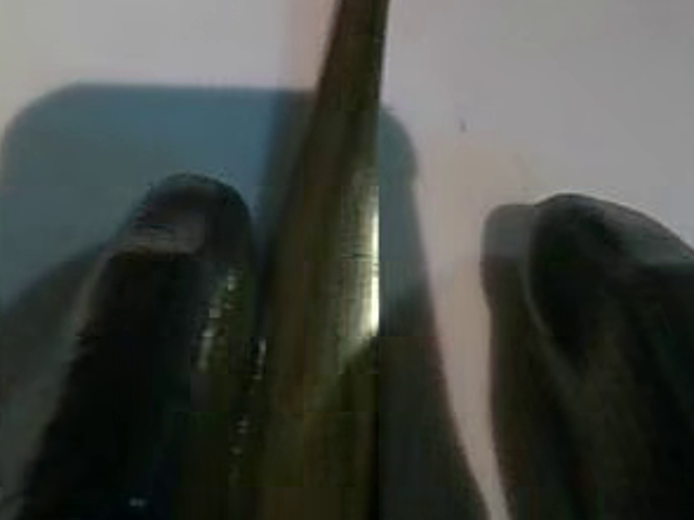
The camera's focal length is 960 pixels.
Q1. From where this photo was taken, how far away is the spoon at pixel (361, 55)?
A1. ~11.5 centimeters

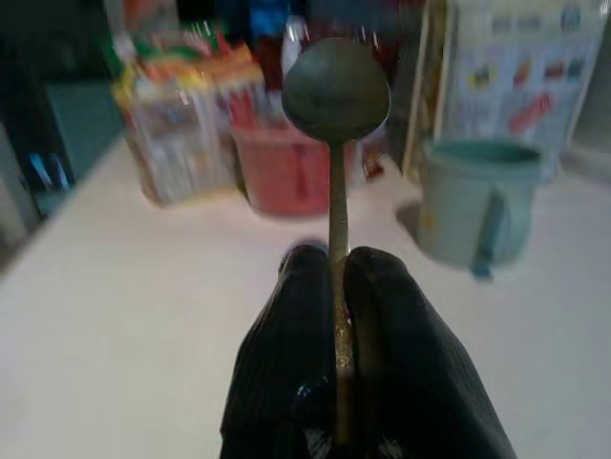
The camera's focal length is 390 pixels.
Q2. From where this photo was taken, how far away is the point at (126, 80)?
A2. ~36.7 centimeters

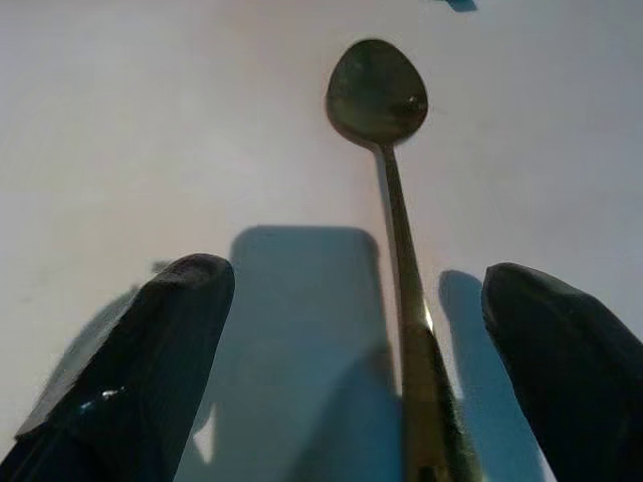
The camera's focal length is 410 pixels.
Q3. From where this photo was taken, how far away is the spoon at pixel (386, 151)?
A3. ~16.5 centimeters

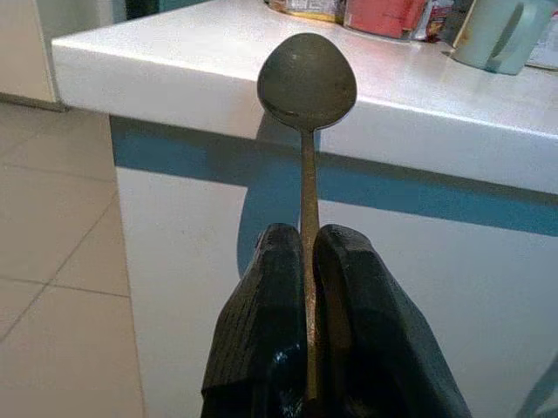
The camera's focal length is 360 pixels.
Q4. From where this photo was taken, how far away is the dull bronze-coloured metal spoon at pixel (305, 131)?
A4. ~15.0 centimeters

